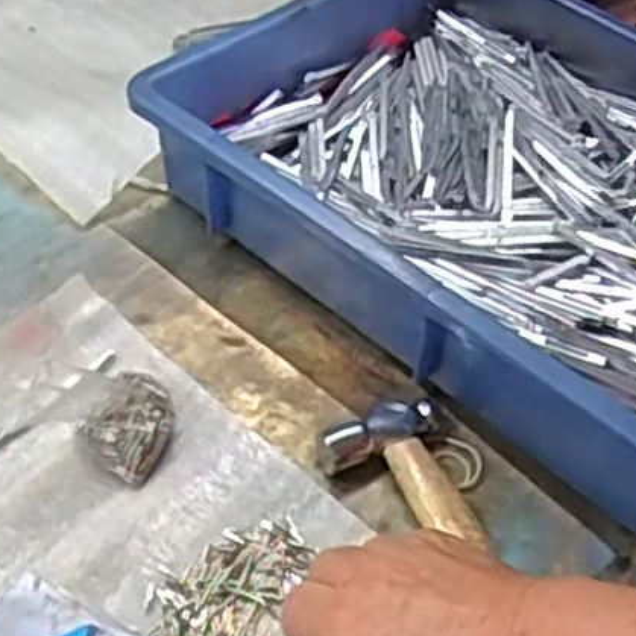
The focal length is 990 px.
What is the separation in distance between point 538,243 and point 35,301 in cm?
26.1

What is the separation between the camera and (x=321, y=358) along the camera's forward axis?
0.511 metres

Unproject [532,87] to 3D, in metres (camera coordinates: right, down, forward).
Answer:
(0.138, -0.149, 0.617)

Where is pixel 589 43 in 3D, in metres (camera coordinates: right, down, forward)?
(0.178, -0.180, 0.622)

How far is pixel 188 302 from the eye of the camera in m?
0.533

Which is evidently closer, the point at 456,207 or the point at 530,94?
the point at 456,207

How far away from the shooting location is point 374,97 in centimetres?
62.0

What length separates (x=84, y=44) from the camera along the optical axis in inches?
26.41

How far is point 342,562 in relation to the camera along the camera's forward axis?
40.1 centimetres

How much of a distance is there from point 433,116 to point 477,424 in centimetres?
21.1

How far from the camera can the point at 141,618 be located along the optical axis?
0.422 metres

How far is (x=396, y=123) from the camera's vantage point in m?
0.607

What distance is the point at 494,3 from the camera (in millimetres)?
660

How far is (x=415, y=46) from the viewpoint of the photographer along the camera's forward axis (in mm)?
666

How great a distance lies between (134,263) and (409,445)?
7.28 inches

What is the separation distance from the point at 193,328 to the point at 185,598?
144mm

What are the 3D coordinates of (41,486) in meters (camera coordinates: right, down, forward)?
(-0.117, 0.070, 0.454)

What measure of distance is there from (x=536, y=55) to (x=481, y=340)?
0.925 feet

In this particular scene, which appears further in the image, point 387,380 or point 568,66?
point 568,66

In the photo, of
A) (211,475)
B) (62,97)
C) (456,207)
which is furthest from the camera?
(62,97)

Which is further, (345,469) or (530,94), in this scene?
(530,94)

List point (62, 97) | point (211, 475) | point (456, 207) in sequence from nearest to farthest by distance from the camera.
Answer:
point (211, 475) → point (456, 207) → point (62, 97)

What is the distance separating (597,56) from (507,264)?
20.1 cm
